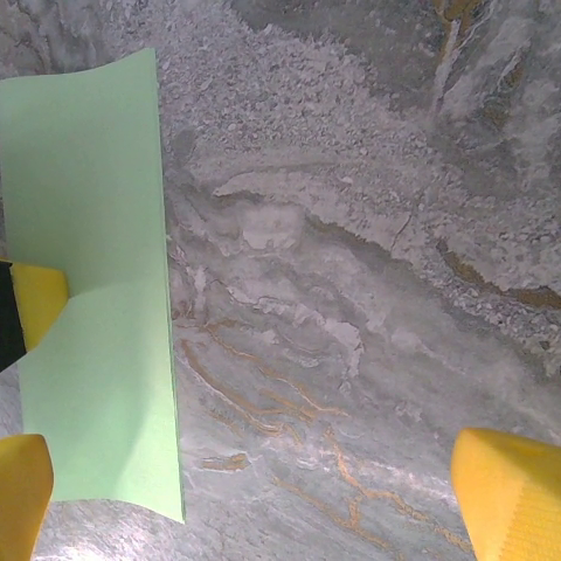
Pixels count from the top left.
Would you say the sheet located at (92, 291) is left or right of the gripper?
Left
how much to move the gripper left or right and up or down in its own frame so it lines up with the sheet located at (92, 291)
Left: 7.3 cm, down: 2.4 cm
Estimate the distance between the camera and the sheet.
Around 21.5 cm
